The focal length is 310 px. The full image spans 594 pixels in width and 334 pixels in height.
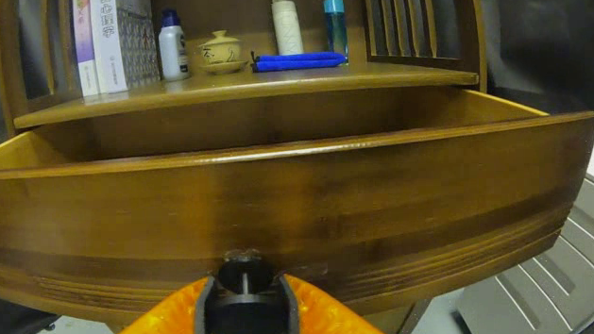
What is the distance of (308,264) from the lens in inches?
6.51

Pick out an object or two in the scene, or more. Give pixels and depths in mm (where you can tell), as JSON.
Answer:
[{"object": "tall pump bottle", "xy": [285, 16], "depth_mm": 473}, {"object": "drawer", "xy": [256, 207], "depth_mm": 144}, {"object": "slim blue-capped bottle", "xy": [334, 25], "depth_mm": 479}, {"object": "small round dark knob", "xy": [244, 296]}, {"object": "squat lidded ceramic pot", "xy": [220, 53], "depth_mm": 450}, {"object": "countertop", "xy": [161, 95], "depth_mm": 256}]

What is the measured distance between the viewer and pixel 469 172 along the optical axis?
0.516 ft

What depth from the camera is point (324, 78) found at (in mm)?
273

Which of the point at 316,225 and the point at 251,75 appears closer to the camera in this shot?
the point at 316,225

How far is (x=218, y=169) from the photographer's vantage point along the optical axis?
13.3cm

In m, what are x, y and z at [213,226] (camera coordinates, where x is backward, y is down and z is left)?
(-0.145, 0.034, 0.040)

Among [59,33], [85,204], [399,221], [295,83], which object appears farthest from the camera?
[59,33]

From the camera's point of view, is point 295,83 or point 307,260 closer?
point 307,260

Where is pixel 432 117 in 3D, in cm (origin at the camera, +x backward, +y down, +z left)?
(-36.3, -6.9, -17.5)

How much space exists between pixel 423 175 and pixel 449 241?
0.065 metres

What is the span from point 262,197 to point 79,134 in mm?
329

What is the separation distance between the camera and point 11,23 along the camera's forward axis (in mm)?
198

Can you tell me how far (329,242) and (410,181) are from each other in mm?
55

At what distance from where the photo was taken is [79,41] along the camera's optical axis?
14.08 inches

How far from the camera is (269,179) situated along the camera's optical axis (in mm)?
139

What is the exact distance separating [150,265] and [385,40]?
53.2cm

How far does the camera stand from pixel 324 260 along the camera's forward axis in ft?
0.545
